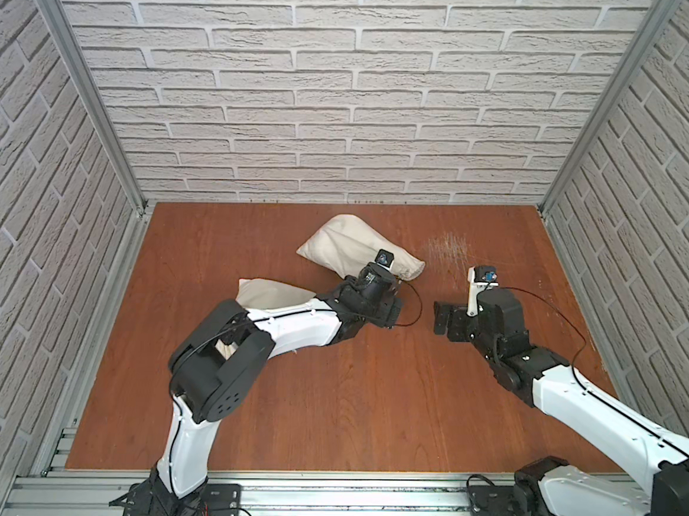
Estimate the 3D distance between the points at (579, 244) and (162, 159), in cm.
113.2
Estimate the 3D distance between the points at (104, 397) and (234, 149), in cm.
65.6
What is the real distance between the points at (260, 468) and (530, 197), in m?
1.021
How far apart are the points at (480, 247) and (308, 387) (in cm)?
59.5
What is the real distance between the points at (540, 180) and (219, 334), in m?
1.041
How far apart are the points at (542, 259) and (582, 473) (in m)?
0.607
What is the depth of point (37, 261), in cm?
82.1
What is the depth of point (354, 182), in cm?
120.4
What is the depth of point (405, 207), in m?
1.238
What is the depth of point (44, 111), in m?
0.844
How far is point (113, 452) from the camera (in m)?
0.816
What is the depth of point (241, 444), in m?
0.828
